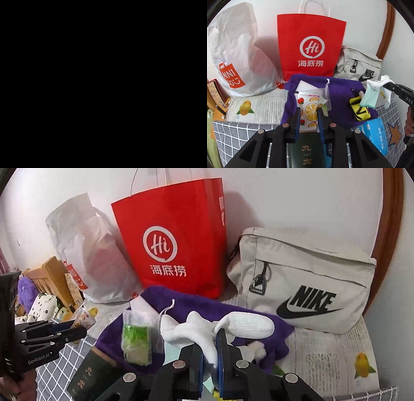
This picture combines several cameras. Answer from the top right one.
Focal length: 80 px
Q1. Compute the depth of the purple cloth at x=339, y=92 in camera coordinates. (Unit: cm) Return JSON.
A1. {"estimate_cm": 33.3}

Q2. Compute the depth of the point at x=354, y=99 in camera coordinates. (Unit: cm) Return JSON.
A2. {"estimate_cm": 28.1}

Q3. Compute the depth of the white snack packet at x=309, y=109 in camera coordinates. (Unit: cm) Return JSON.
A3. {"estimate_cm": 10.9}

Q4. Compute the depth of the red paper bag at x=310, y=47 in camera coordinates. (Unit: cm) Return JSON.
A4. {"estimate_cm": 25.6}

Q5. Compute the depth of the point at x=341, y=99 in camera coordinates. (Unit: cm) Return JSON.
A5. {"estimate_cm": 30.7}

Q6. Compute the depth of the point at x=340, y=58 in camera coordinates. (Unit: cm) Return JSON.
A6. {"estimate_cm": 36.4}

